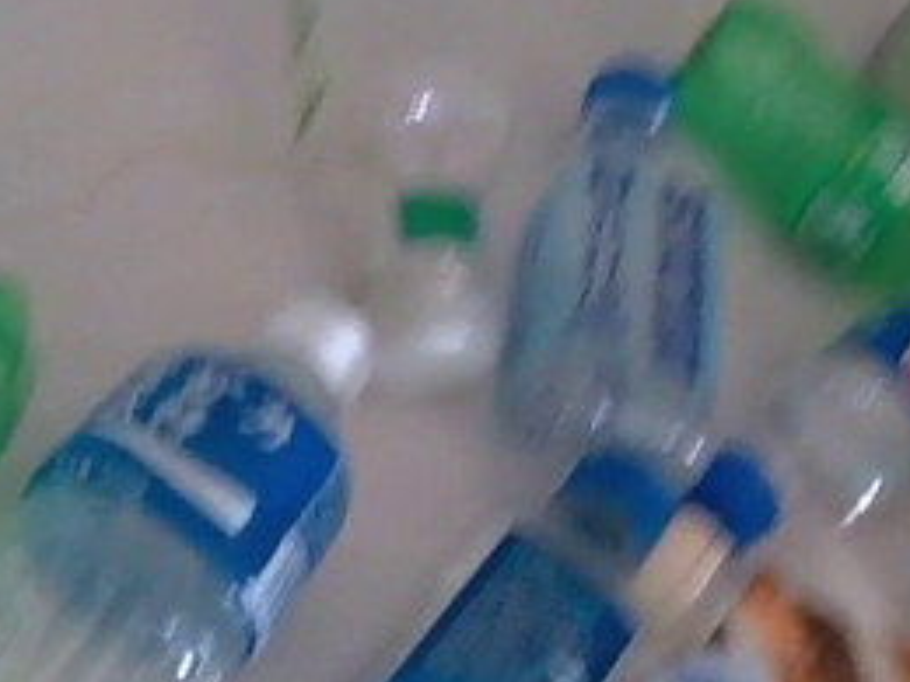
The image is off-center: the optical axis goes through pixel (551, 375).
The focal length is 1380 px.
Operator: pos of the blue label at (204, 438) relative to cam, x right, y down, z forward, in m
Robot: (-0.075, 0.014, 0.297)
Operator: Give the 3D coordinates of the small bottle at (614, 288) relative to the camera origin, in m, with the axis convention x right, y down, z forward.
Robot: (0.018, -0.025, 0.389)
